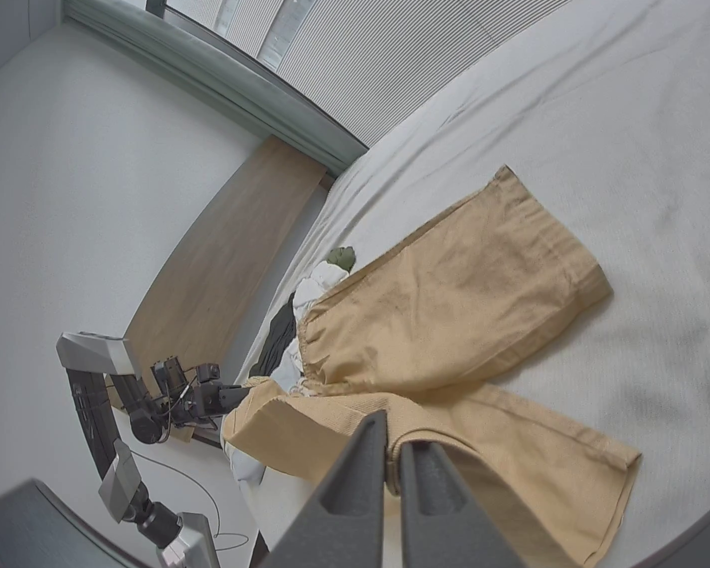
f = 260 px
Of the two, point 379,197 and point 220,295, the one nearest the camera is point 379,197.
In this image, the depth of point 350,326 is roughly 0.43 m.
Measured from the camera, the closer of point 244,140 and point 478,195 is point 478,195.
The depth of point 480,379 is 0.19 m.
